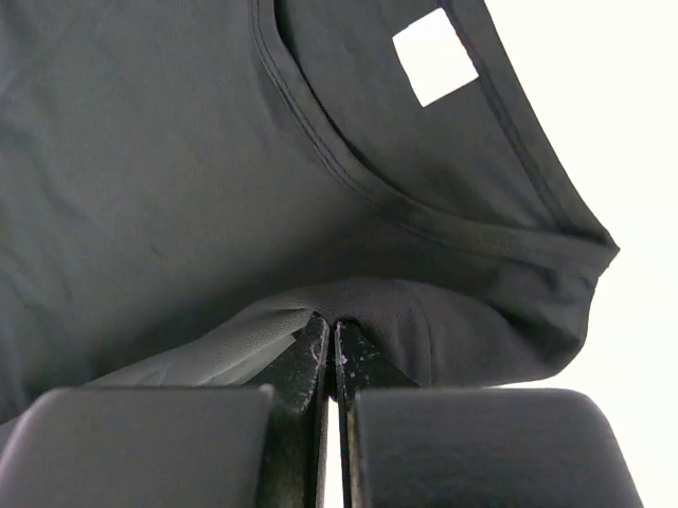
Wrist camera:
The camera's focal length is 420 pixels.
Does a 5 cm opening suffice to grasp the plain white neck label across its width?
yes
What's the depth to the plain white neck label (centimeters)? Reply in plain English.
The z-distance from the camera to the plain white neck label is 16.5 cm.
